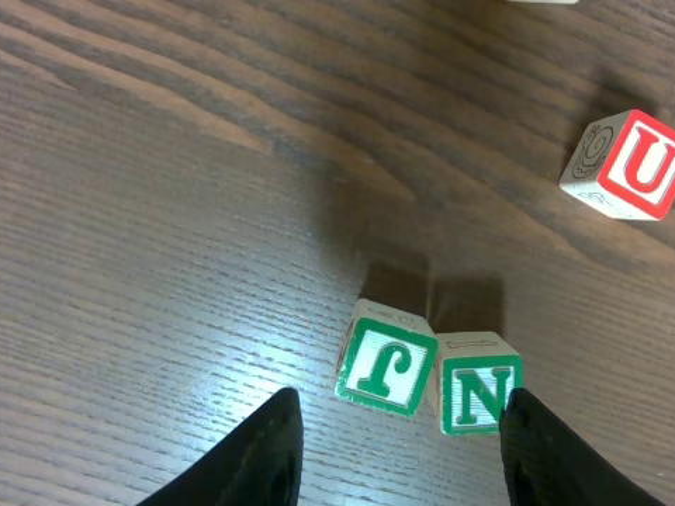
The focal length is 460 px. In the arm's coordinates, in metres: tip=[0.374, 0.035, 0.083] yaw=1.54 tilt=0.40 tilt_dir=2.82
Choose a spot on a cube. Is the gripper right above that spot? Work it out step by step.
Cube: pixel (387, 357)
Where the gripper would land: (372, 339)
Gap right in the picture: about 0.005 m
Gap up in the picture: about -0.007 m
Picture right, in the arm's axes = (cos(yaw), sin(yaw)) = (cos(1.54), sin(1.54)) = (0.031, 1.000)
Picture up, in the arm's axes = (-sin(yaw), cos(yaw)) = (-1.000, 0.031)
Move = gap right * picture right + gap up * picture up = 0.005 * (0.031, 1.000) + (-0.007) * (-1.000, 0.031) = (0.007, 0.005) m
Goal = tip + move = (0.374, 0.035) + (0.007, 0.005) = (0.381, 0.040) m
Distance to move = sqrt(0.007^2 + 0.005^2) = 0.009 m
Lined up (within 0.02 m)? 0.009 < 0.02, so yes
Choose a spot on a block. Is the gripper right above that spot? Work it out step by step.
Block: pixel (625, 174)
Where the gripper would land: (372, 339)
Gap right in the picture: about 0.089 m
Gap up in the picture: about 0.058 m
Picture right, in the arm's axes = (cos(yaw), sin(yaw)) = (cos(1.54), sin(1.54)) = (0.031, 1.000)
Picture up, in the arm's axes = (-sin(yaw), cos(yaw)) = (-1.000, 0.031)
Move = gap right * picture right + gap up * picture up = 0.089 * (0.031, 1.000) + 0.058 * (-1.000, 0.031) = (-0.055, 0.091) m
Goal = tip + move = (0.374, 0.035) + (-0.055, 0.091) = (0.319, 0.126) m
Distance to move = sqrt((-0.055)^2 + 0.091^2) = 0.106 m
Lined up (within 0.02 m)? 0.106 >= 0.02, so no
